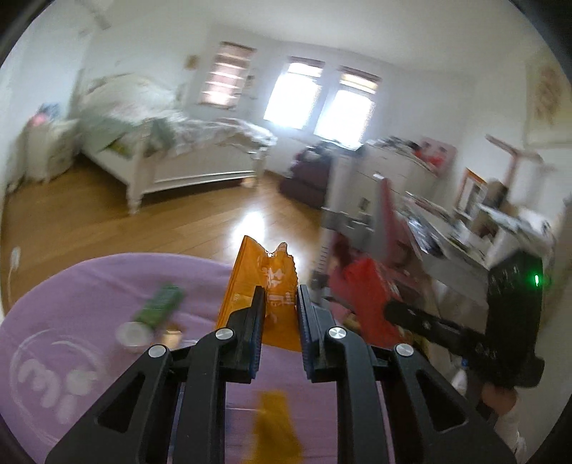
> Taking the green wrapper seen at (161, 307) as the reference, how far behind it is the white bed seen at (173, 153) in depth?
~1.15 m
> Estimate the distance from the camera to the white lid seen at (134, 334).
~0.21 m
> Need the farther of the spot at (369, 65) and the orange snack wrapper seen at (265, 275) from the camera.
The spot at (369, 65)
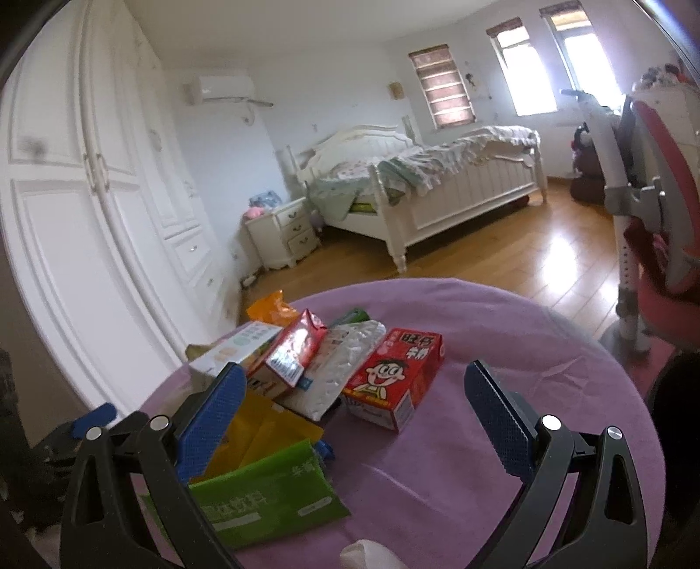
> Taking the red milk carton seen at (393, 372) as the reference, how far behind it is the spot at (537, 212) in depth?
~1.77 m
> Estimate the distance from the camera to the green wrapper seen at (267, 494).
~0.11 m
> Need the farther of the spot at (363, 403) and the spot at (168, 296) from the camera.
The spot at (168, 296)
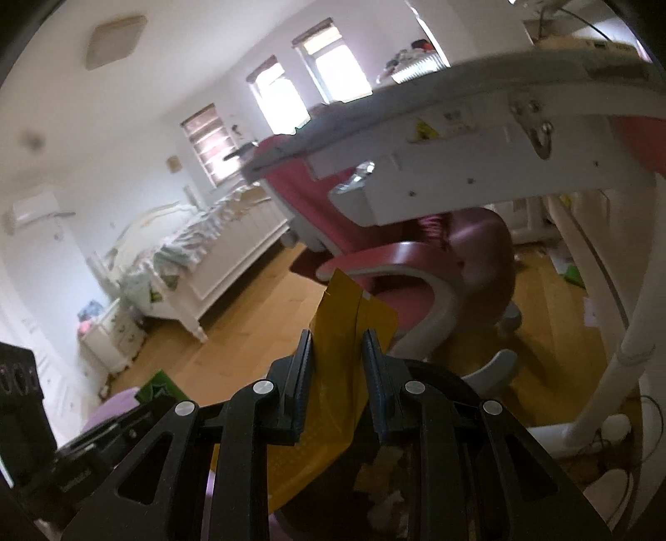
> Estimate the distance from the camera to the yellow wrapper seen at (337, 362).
~0.12 m
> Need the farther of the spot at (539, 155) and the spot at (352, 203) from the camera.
The spot at (352, 203)
